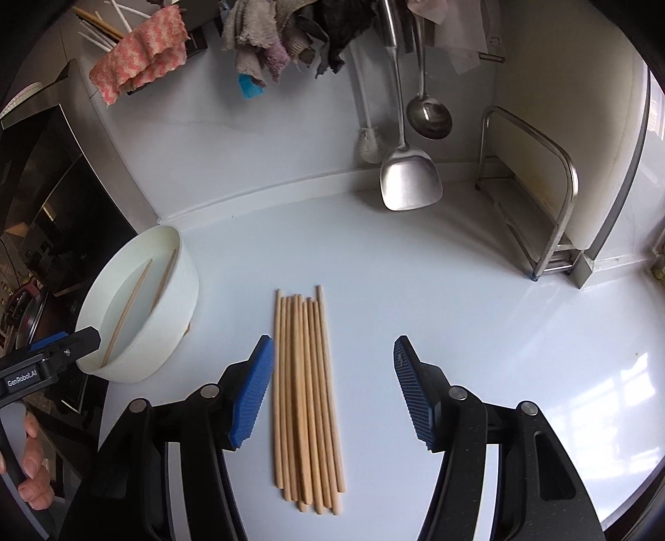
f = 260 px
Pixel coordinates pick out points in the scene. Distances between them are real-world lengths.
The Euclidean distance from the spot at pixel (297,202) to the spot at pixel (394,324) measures 29cm.
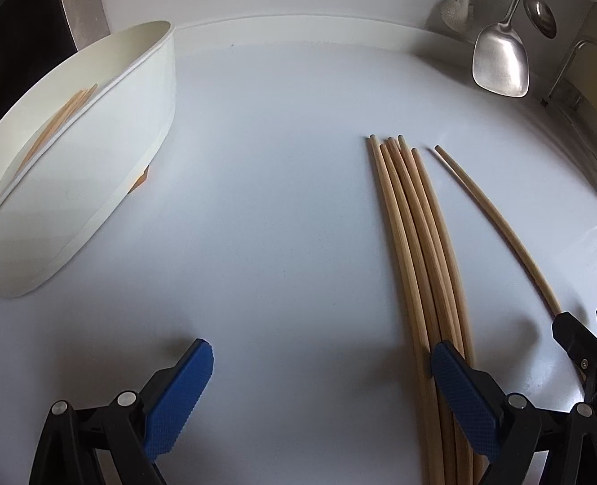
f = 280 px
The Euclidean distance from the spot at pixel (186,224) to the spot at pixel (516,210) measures 22cm.
